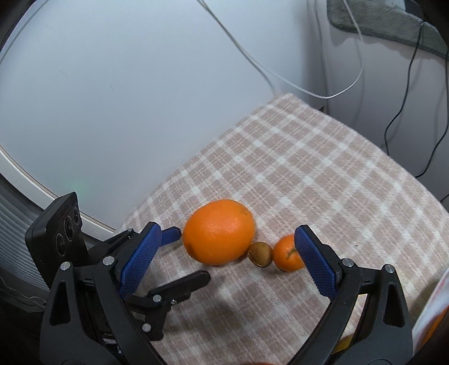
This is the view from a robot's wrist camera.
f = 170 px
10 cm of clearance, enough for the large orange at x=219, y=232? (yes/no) Yes
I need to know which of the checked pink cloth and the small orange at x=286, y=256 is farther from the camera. The checked pink cloth
